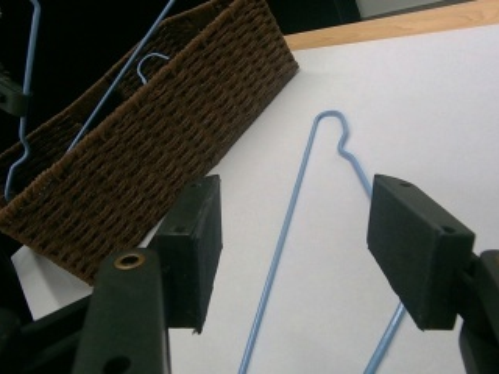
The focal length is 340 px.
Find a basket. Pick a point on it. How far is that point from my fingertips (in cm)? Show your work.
Where the fingertips would meet: at (291, 212), depth ≈ 11.2 cm
Basket: at (95, 192), depth ≈ 33.2 cm
Ahead = object depth − fingertip depth = 33.2 − 11.2 = 22.0 cm
Right of the fingertips ≈ -17.4 cm
Down from the fingertips ≈ -0.3 cm
Straight-line distance = √(ahead² + right² + down²) = √(22.0² + (-17.4)² + (-0.3)²) = 28.1 cm
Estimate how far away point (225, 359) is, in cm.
23.0
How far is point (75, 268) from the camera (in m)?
0.335
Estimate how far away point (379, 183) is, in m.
0.103
